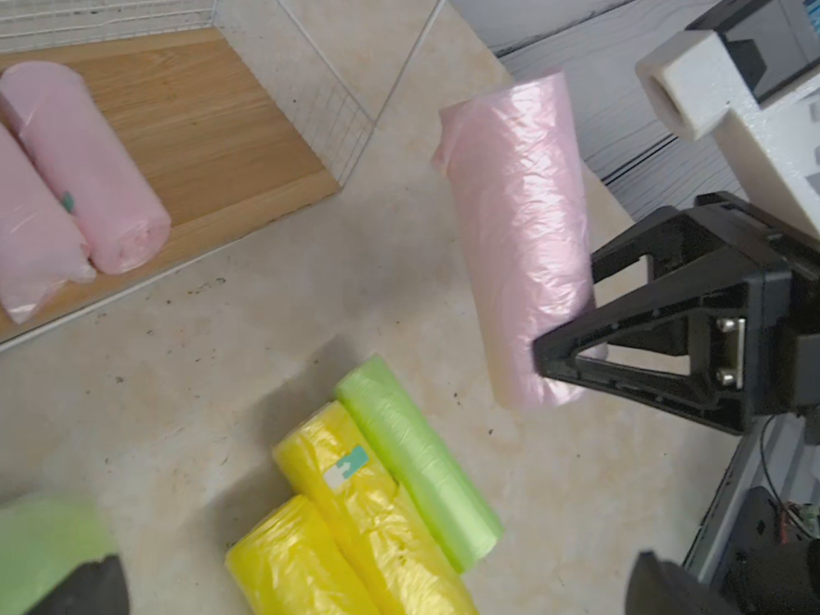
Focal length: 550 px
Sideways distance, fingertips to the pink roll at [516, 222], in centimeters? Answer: It comes to 6.0 cm to the right.
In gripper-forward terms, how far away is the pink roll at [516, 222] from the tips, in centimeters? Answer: 13.6 cm.
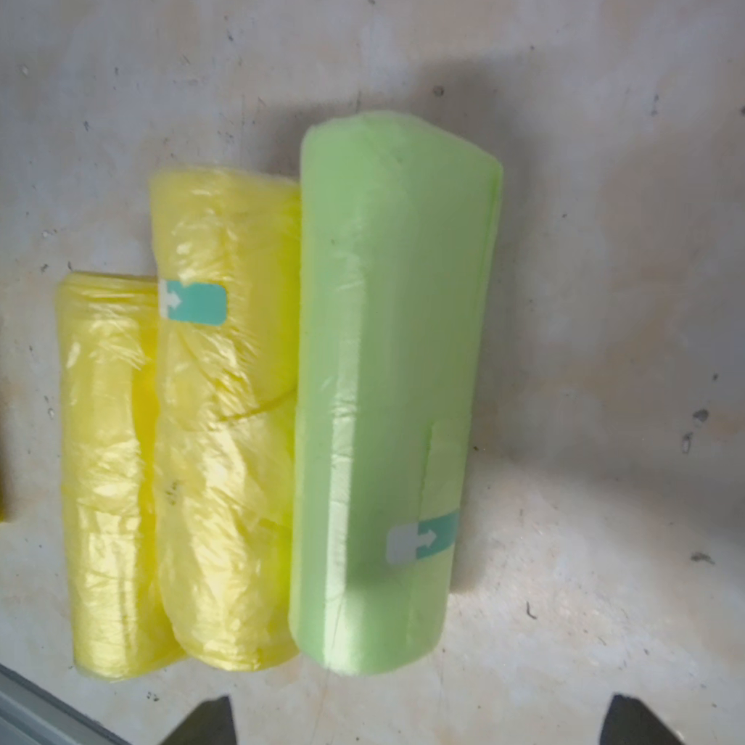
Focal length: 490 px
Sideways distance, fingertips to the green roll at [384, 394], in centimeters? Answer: It comes to 1.0 cm to the left.
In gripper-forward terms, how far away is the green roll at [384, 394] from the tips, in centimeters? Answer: 4.2 cm.
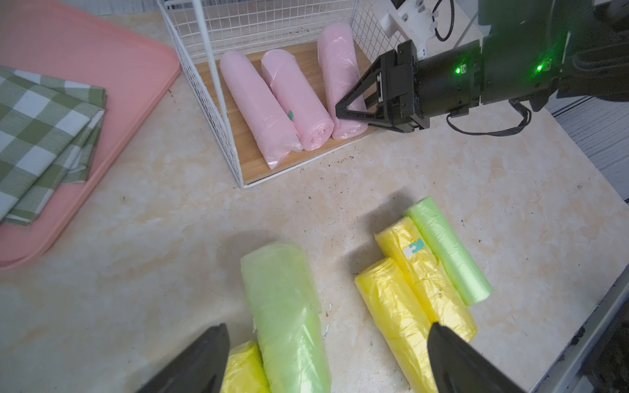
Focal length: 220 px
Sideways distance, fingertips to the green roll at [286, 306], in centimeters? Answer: It comes to 3.3 cm to the left.
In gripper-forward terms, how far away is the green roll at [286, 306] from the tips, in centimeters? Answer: 8.0 cm.
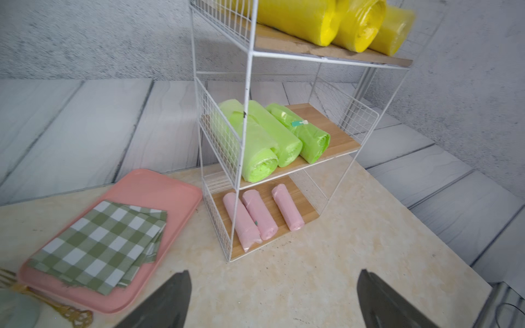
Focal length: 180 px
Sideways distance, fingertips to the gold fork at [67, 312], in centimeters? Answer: It comes to 34.0 cm to the left.
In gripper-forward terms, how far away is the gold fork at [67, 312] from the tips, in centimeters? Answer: 11.6 cm.
